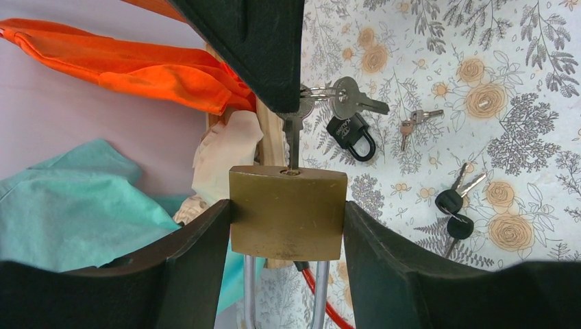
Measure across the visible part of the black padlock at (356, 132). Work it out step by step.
Real size ≈ 5.1 cm
Edges: (341, 146), (367, 124)
Size in pixels = sqrt((367 - 341)^2 + (146 - 124)^2) = 34 px
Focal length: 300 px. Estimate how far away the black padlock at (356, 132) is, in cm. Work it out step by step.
Depth = focal length * real size / size in pixels = 300 * 5.1 / 34 = 45.0 cm
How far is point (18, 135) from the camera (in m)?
0.542
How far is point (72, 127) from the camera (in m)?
0.597
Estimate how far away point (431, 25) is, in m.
0.382
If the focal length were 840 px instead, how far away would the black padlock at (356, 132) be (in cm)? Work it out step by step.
Depth = focal length * real size / size in pixels = 840 * 5.1 / 34 = 126.0 cm
